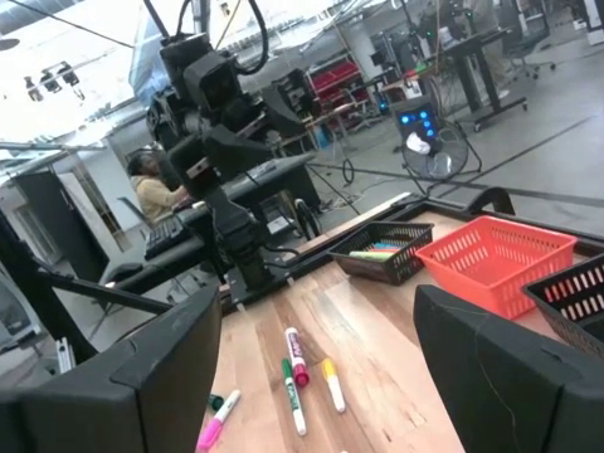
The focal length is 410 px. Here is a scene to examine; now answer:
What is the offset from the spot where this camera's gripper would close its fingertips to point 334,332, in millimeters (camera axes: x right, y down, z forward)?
(39, 127, 454)

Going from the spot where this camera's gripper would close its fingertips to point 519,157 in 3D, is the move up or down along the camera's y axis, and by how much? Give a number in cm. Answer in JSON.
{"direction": "up", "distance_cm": 55.3}

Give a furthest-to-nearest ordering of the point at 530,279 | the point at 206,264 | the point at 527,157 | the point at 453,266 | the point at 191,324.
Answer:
the point at 527,157 > the point at 206,264 > the point at 453,266 > the point at 530,279 > the point at 191,324

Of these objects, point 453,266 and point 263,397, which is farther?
point 453,266

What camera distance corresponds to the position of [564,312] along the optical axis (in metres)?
0.39

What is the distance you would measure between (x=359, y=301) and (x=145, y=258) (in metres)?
0.84

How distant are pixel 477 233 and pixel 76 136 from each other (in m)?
4.25

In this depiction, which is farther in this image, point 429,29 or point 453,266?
point 429,29

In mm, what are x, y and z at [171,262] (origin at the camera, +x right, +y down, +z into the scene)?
(-375, 103, 1154)

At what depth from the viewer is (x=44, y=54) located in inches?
144.83

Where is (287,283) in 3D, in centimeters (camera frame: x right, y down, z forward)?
(-2.9, 11.0, 78.9)

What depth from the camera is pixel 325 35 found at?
4318 mm

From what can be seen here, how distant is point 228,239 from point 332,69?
4.06 metres

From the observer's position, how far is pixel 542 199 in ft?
8.25

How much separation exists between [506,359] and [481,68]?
15.732ft

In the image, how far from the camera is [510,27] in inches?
175.46

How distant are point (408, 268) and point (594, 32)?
5287mm

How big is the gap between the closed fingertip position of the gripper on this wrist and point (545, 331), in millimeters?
386

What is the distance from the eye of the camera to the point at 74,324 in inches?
28.60

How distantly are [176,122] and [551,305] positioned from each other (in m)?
0.47

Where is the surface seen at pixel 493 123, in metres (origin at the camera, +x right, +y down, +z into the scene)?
(1.983, -1.063, 4.336)

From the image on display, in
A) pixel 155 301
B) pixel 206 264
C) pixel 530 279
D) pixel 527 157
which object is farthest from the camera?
pixel 527 157

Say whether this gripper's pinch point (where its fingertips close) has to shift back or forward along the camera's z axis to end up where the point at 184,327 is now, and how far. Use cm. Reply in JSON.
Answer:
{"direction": "back", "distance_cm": 3.1}

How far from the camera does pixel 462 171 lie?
11.507ft

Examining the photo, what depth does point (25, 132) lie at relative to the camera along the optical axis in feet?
12.28

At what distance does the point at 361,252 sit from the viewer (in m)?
0.71
